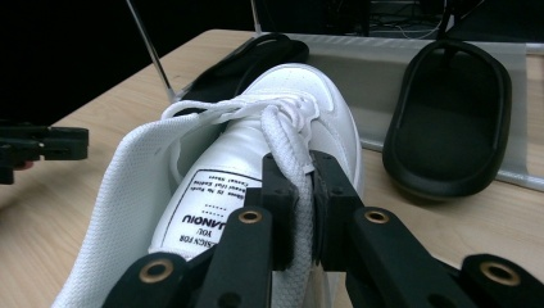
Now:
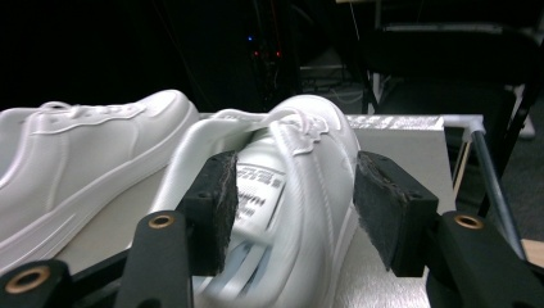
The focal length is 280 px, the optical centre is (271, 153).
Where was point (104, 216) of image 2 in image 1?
out of view
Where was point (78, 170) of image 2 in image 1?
out of view
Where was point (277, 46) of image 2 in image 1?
out of view
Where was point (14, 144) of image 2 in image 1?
out of view
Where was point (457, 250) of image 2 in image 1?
on the gripper
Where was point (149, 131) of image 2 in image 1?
out of view
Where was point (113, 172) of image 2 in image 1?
out of view
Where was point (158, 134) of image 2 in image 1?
out of view
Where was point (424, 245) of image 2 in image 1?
on the gripper
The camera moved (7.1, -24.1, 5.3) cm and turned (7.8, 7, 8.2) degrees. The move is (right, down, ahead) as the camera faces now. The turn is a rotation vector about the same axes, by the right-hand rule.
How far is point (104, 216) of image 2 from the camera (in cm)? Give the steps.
Match in image 1: out of view, so can't triangulate
Depth ≈ 27.2 cm
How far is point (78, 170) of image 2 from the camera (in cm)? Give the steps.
Match in image 1: out of view, so can't triangulate
Depth ≈ 24.4 cm
